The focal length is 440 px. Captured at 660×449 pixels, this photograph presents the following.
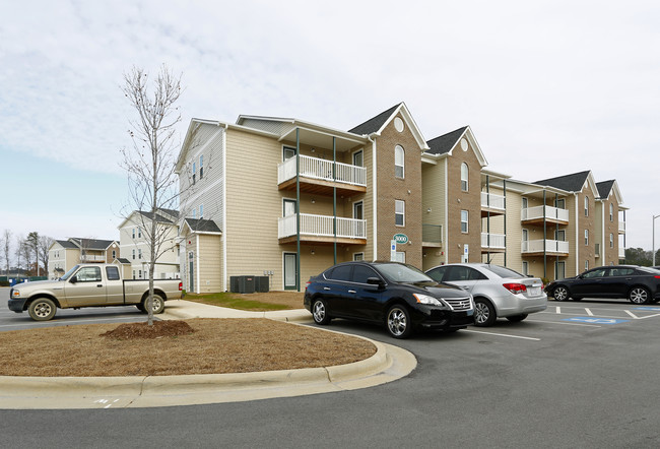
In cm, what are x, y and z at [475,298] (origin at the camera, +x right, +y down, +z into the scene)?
(370, 187, 1116)

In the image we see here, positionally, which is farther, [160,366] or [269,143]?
[269,143]

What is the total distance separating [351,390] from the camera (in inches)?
221

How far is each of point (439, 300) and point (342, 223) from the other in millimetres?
15620

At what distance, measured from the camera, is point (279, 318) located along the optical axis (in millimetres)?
12492

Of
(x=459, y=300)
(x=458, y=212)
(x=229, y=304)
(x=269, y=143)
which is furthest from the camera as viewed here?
(x=458, y=212)

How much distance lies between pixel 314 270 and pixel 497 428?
69.4 ft

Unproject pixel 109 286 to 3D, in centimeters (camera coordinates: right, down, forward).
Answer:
(-687, 194, 1367)

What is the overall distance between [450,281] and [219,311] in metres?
7.26

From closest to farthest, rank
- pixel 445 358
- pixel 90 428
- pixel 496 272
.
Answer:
pixel 90 428 < pixel 445 358 < pixel 496 272

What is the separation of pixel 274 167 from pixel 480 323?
53.1 feet

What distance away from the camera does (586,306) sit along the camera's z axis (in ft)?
55.3

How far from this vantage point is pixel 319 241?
23.1m

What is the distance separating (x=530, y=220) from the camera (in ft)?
122

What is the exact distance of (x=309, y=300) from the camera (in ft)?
37.9

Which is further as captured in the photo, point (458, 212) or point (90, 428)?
point (458, 212)

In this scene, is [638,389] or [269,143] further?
[269,143]

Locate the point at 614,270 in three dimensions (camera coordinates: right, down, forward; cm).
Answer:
(1169, 190, 1803)

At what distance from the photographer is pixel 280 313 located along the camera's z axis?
1309 centimetres

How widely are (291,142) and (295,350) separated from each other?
19191 mm

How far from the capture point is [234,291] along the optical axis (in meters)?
21.8

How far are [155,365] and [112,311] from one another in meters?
11.3

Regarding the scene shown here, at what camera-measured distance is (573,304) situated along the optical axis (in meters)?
18.0
